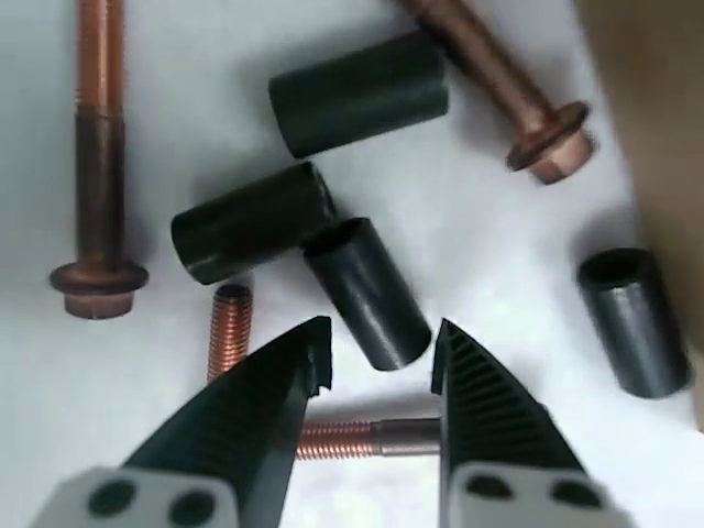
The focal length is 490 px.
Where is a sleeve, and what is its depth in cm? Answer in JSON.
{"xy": [367, 292], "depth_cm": 11.2}
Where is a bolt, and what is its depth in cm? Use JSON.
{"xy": [363, 438], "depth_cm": 13.6}
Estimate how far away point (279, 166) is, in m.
0.118
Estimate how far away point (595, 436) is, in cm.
14.8
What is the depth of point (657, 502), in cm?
15.8
